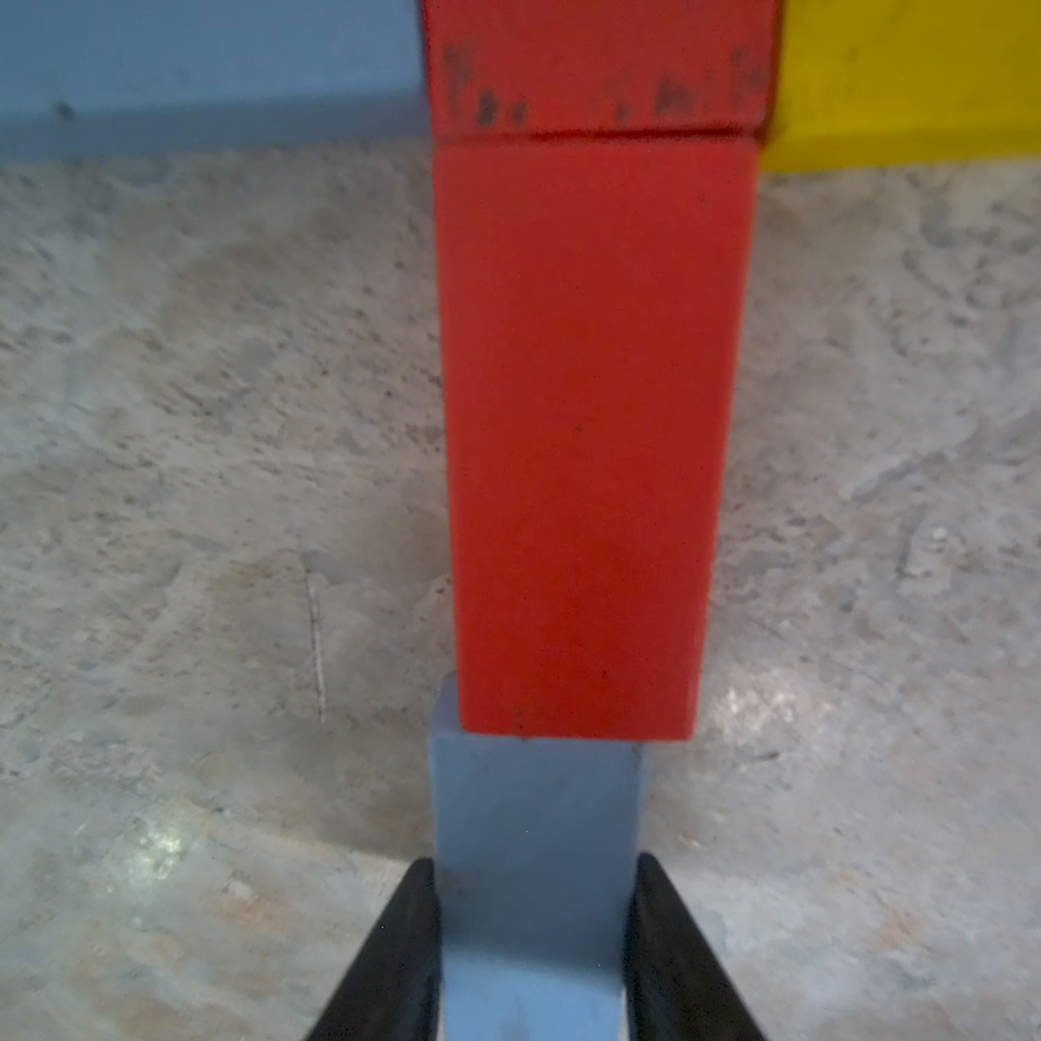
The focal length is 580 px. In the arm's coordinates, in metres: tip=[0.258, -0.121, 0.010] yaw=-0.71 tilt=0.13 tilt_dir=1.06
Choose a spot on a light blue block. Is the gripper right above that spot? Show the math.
Light blue block: at (534, 800)
Where the gripper would land: (537, 874)
Gap right in the picture ≈ 0.000 m
Gap up in the picture ≈ 0.023 m
Picture right, in the arm's axes = (cos(yaw), sin(yaw)) = (cos(-0.71), sin(-0.71)) = (0.758, -0.652)
Picture up, in the arm's axes = (-sin(yaw), cos(yaw)) = (0.652, 0.758)
Move = gap right × picture right + gap up × picture up = 0.000 × (0.758, -0.652) + 0.023 × (0.652, 0.758) = (0.015, 0.017) m
New position = tip + move = (0.258, -0.121) + (0.015, 0.017) = (0.273, -0.104) m
Length of the move = √(0.015² + 0.017²) = 0.023 m
Lined up (within 0.02 m)? 0.023 ≥ 0.02, so no
